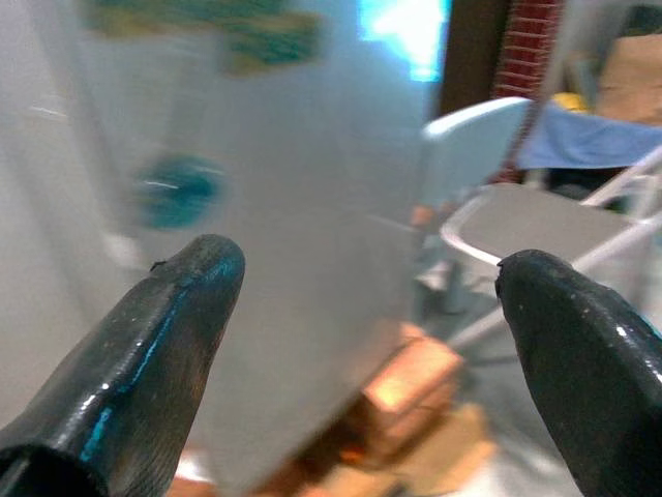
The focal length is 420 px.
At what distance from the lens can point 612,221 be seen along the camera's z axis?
874 millimetres

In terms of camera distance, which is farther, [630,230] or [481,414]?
[481,414]

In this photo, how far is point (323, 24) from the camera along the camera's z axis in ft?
1.35

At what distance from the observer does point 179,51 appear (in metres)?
0.32

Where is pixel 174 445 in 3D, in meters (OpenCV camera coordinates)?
(-0.026, 0.034, 0.070)

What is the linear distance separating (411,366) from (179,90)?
0.66 metres

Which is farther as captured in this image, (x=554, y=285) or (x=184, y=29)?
(x=184, y=29)

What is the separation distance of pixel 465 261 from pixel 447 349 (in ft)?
0.62

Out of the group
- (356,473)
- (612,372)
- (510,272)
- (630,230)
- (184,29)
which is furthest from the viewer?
(356,473)

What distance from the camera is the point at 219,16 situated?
33.5 centimetres

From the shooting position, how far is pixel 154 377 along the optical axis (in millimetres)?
61

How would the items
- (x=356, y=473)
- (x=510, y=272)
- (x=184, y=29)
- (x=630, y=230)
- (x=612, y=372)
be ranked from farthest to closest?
(x=356, y=473) > (x=630, y=230) > (x=184, y=29) > (x=510, y=272) > (x=612, y=372)

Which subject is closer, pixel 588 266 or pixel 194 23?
pixel 194 23

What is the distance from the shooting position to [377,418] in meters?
0.77

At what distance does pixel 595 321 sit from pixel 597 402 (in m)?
0.01

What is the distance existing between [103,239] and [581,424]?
0.38m

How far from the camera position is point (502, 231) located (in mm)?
842

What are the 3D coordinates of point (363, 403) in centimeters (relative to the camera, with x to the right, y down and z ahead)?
(6.0, 29.7, 78.2)

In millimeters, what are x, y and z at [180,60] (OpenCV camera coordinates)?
(-119, -145, 327)

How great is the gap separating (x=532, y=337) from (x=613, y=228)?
93.6 cm

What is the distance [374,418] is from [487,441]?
27.3 centimetres

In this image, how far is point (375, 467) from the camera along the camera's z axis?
2.704ft

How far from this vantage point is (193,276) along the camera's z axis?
7.7 cm
